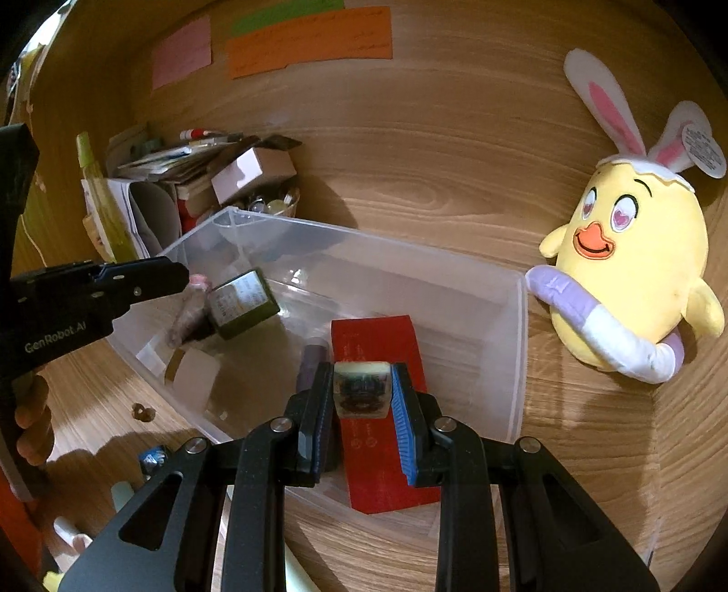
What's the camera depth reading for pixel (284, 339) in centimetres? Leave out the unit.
21.9
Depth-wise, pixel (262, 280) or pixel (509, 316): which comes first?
pixel (509, 316)
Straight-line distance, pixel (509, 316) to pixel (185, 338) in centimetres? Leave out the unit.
22.9
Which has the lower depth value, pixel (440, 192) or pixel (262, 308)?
pixel (262, 308)
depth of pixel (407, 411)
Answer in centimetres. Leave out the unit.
8.1
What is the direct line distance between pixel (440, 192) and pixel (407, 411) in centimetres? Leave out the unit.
25.5
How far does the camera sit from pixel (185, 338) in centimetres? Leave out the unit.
18.5
